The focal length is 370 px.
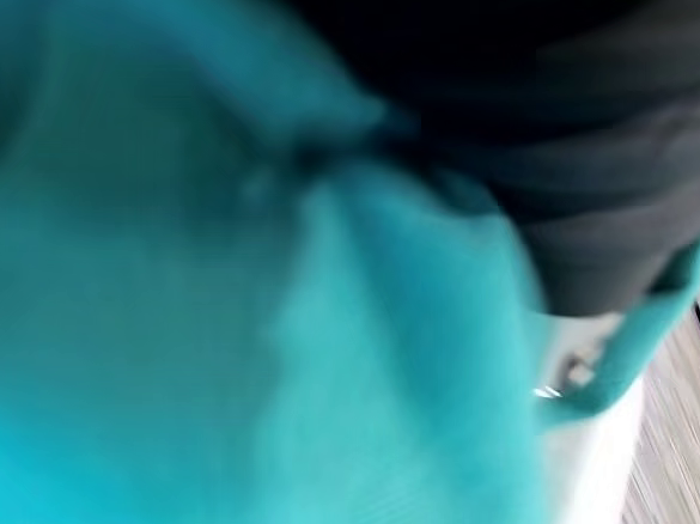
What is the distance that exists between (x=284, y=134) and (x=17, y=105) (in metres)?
0.038

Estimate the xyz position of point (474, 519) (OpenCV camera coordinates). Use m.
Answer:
(0.021, 0.043, 0.061)

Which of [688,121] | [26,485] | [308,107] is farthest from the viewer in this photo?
[688,121]

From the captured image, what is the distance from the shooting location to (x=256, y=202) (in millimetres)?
61

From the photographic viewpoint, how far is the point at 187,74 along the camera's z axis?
6.2 centimetres

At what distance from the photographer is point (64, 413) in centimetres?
4.7

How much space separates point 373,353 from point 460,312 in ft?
0.051

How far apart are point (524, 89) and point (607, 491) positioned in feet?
0.371

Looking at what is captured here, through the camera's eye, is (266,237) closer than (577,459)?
Yes

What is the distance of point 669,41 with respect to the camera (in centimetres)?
8.2

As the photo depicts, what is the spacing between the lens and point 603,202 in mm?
73

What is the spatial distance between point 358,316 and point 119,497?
0.040 m

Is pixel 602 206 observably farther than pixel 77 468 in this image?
Yes

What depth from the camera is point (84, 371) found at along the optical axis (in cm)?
4.9

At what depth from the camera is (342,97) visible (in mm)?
66

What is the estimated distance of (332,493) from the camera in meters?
0.054

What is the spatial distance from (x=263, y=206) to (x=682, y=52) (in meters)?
0.097

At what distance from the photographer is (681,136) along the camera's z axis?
9.5 cm

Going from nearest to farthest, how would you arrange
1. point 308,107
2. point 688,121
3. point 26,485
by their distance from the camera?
point 26,485, point 308,107, point 688,121

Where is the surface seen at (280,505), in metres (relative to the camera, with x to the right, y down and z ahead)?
(-0.010, 0.035, 0.052)

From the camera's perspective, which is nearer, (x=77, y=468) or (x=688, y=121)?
(x=77, y=468)

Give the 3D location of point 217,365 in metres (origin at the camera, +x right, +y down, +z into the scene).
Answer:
(-0.019, 0.015, 0.054)

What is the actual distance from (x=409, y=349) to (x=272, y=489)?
0.029m
